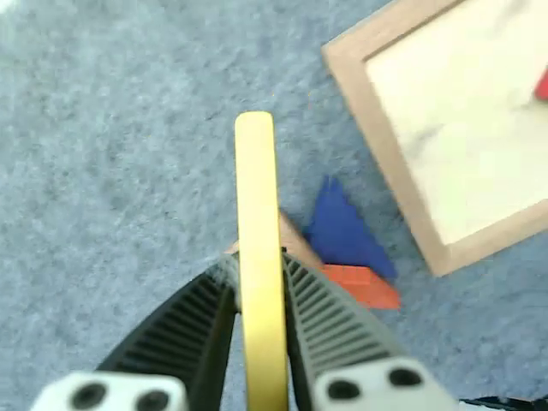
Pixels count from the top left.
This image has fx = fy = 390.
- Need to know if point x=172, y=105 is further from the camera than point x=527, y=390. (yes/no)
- no
